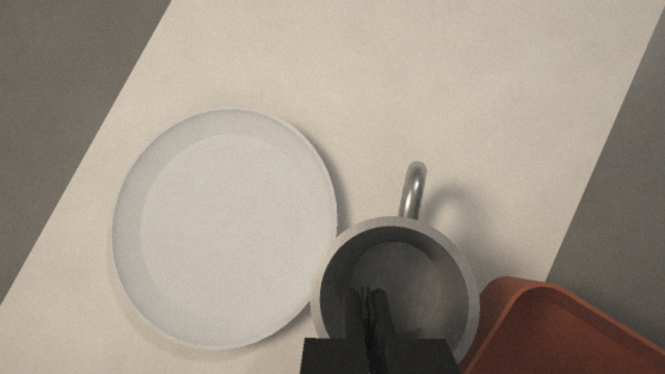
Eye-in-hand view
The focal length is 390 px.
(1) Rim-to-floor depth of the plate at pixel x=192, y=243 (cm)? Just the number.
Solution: 0.9
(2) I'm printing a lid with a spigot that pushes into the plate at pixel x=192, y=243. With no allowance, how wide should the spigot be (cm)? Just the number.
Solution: 16.1
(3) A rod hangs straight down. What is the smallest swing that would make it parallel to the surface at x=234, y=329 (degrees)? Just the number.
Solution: 62
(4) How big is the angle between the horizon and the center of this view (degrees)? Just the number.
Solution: 76
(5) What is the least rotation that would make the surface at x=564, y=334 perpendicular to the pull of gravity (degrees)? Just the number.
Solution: 0
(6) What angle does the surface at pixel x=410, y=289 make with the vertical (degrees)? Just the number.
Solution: 90
